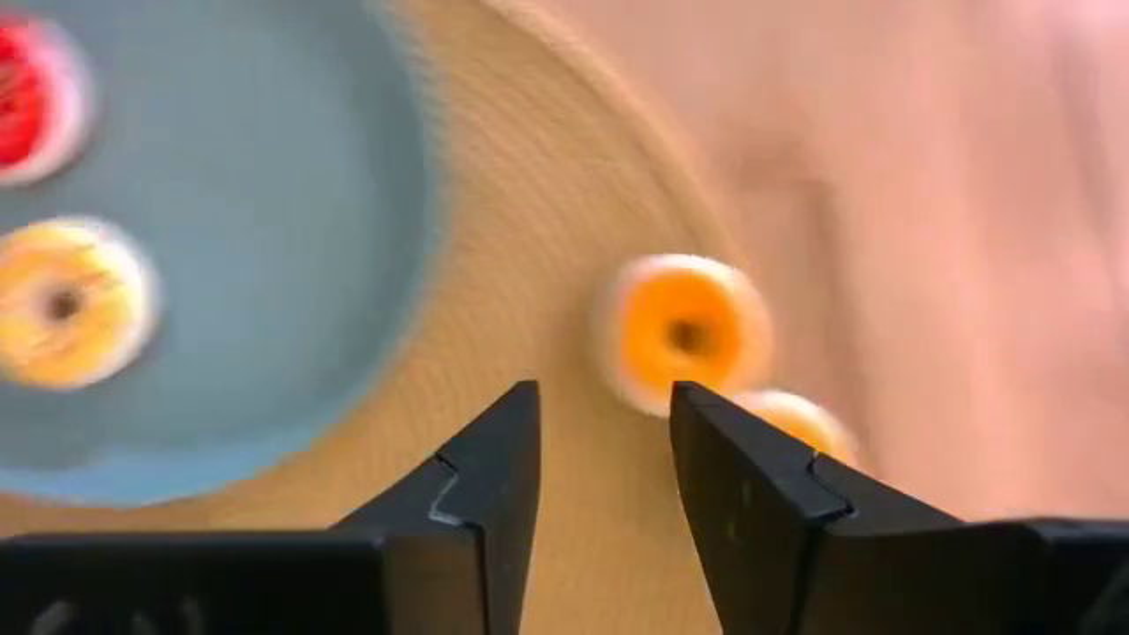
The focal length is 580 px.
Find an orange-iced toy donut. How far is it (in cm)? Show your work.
Position in the image: (76, 272)
Edges: (79, 217), (79, 387)
Size in the image = 387 − 217 = 170 px
True size ≈ 5.2 cm
Distance from the camera = focal length × true size ÷ size in the image = 580 × 5.2 ÷ 170 = 17.7 cm
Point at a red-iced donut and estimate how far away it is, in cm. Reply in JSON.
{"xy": [44, 80], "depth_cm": 17.6}
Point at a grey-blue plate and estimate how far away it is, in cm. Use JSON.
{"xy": [256, 166], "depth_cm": 18.4}
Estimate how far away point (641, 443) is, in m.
0.187
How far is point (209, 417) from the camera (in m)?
0.179
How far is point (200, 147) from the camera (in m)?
0.183
